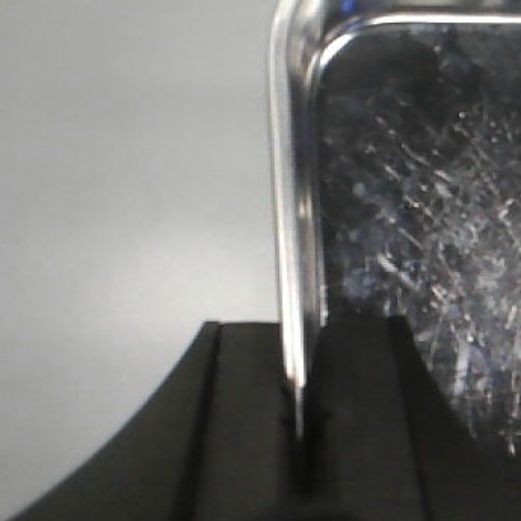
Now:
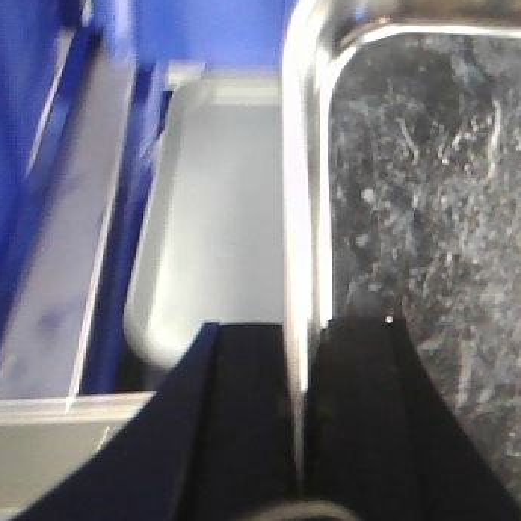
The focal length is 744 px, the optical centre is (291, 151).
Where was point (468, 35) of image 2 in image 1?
[453, 24]
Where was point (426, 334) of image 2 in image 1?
[422, 325]
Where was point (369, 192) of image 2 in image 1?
[359, 186]
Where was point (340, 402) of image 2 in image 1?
on the gripper
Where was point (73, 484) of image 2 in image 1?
on the gripper
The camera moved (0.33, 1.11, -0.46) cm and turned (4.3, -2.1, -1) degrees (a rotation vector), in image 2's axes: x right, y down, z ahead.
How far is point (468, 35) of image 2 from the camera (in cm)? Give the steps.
Match in image 1: (453, 24)
Lens distortion: small
Corrected for the turn = (453, 24) rotated by (-4.3, 2.1, 1) degrees = (482, 83)
Parallax in y = 83 - 35 = 48 px
Pixels from centre = 83 - 151 = -68 px
Depth = (focal length · move down - pixels from centre · move ahead) / parallax = (744 · 1.11 - (-68) · (-0.46)) / 48 = (825.84 - 31.28) / 48 = 794.56 / 48 = 16.6 cm
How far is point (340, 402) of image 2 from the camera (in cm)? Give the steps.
Match in image 1: it moves with the camera, so can't triangulate
Depth ≈ 9.1 cm
